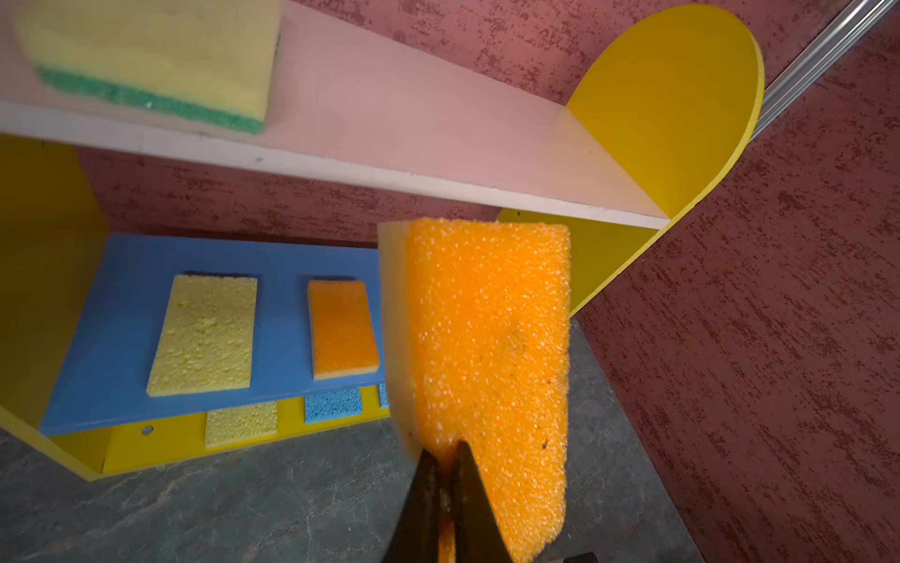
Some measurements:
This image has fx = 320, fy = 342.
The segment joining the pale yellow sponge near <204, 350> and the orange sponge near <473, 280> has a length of 33.1 cm.
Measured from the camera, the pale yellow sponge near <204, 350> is 30.4 cm away.
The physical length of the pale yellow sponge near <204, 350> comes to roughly 12.0 cm.
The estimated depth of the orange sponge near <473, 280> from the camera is 8.7 cm.
